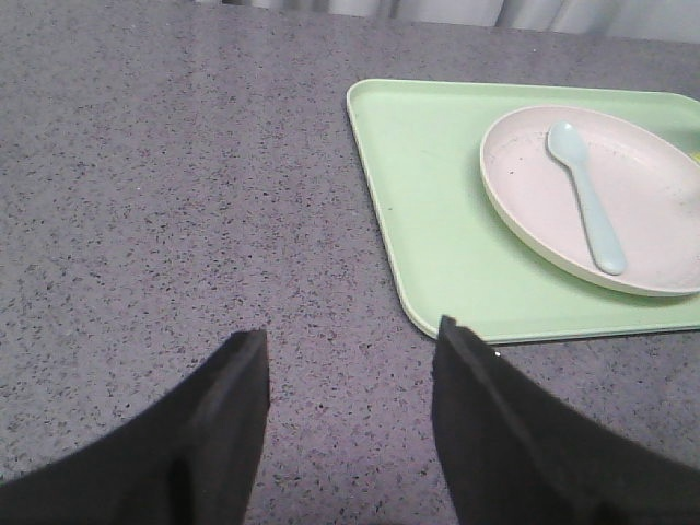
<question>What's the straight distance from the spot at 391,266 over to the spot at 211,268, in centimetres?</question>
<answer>11.2 cm</answer>
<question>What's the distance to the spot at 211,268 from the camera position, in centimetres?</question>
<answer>32.9 cm</answer>
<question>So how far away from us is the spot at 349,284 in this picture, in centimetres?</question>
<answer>33.8 cm</answer>
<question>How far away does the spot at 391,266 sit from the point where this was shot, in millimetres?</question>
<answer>341 mm</answer>
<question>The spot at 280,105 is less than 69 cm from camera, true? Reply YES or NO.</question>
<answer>YES</answer>
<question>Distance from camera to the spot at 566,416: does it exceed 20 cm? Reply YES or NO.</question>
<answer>NO</answer>
